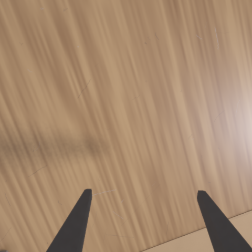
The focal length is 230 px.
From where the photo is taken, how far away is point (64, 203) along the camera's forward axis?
18.2 cm

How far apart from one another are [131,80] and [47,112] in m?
0.064

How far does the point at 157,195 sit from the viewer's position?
190mm

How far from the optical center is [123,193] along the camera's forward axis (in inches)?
7.32

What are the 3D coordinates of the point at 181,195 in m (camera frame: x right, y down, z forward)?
(0.046, 0.057, 0.193)

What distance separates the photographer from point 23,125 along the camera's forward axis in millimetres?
167

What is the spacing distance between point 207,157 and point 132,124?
0.219 ft

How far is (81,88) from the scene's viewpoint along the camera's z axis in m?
0.166

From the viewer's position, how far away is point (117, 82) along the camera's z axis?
0.551 feet

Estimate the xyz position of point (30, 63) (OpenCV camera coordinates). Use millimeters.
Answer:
(-64, -42, 159)

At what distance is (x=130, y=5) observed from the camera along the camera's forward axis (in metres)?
0.158

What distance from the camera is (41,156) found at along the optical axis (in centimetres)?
17.3

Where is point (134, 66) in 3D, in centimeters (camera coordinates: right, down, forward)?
(0.6, -4.2, 16.7)

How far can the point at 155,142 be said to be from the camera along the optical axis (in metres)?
0.180

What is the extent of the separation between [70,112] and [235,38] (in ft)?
0.431

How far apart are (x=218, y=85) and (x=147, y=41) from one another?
0.063 metres
